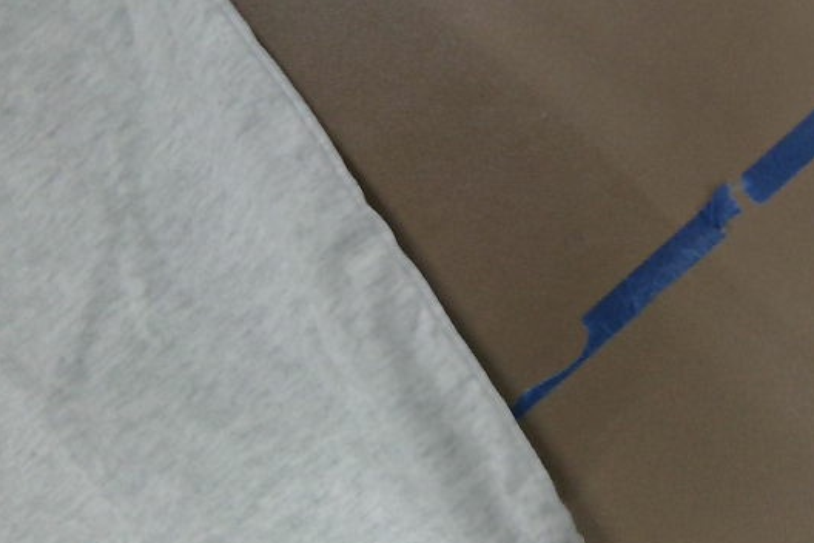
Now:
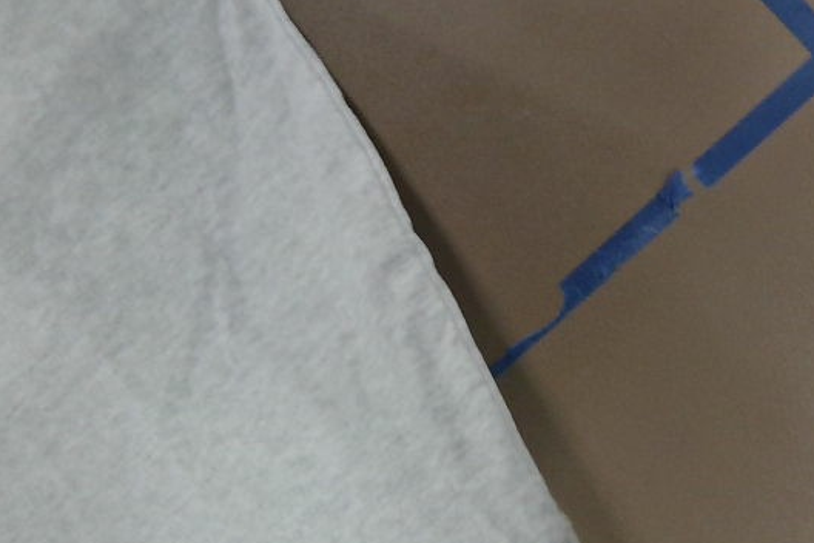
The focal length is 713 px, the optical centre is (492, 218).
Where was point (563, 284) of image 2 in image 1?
[586, 319]
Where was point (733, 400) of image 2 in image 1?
[790, 459]
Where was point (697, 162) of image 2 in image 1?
[747, 174]
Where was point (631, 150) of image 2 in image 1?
[668, 160]
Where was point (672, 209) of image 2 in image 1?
[718, 228]
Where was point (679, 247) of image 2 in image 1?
[725, 275]
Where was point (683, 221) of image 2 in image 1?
[730, 244]
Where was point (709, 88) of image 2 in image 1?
[761, 87]
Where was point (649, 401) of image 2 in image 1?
[690, 460]
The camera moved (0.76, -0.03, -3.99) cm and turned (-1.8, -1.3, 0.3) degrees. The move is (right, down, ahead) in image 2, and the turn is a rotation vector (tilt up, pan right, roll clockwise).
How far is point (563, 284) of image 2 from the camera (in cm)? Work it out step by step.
In image 1: (586, 319)
Lens distortion: small
With the camera's turn undone = (586, 319) rotated by (1.8, 1.3, -0.3) degrees = (603, 296)
Parallax in x = 603 - 563 = 40 px
Pixels from centre = 603 - 492 = 111 px
Depth = (focal length * move right - pixels from centre * move ahead) / parallax = (713 * 0.76 - 111 * (-3.99)) / 40 = (541.88 - (-442.89)) / 40 = 984.77 / 40 = 24.6 cm
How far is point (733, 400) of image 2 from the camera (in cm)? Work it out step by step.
In image 1: (790, 459)
Lens distortion: small
With the camera's turn undone = (790, 459) rotated by (1.8, 1.3, -0.3) degrees = (807, 435)
Parallax in x = 807 - 733 = 74 px
Pixels from centre = 807 - 492 = 315 px
Depth = (focal length * move right - pixels from centre * move ahead) / parallax = (713 * 0.76 - 315 * (-3.99)) / 74 = (541.88 - (-1256.85)) / 74 = 1798.73 / 74 = 24.3 cm
